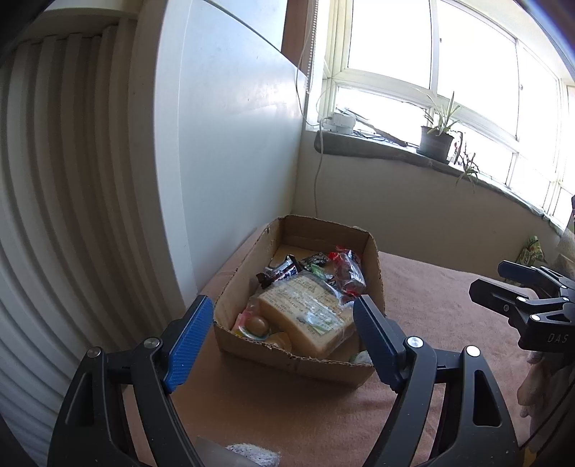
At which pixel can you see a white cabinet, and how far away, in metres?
(223,143), 0.280 metres

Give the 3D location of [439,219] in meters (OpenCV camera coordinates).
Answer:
(0.598, -0.074, 0.695)

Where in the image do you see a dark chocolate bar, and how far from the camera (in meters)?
(280, 272), 0.301 meters

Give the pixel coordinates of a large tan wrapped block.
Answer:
(306, 316)

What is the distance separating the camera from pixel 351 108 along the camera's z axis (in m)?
1.218

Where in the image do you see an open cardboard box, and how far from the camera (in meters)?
(237, 276), 0.251 meters

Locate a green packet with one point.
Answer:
[531, 253]

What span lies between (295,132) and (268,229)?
44.4 cm

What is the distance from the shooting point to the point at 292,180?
0.748 meters

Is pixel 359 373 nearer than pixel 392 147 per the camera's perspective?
Yes

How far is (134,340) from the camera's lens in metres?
0.319

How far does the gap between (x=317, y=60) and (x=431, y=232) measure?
0.793 meters

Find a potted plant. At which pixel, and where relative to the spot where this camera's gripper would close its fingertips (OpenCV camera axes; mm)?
(436, 142), offset (559, -388, 478)

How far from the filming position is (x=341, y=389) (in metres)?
0.188

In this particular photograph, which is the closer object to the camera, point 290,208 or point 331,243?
point 331,243

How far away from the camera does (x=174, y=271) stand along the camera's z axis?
22.8 cm

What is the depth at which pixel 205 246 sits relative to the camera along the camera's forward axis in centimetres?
30.2

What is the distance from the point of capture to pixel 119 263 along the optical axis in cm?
26.9

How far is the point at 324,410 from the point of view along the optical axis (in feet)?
0.549

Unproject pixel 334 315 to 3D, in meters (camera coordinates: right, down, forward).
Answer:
(0.056, 0.085, 0.232)

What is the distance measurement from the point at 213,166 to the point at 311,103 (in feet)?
2.040

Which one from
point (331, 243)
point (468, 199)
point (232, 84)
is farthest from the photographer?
point (468, 199)

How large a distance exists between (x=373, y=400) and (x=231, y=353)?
0.166 meters
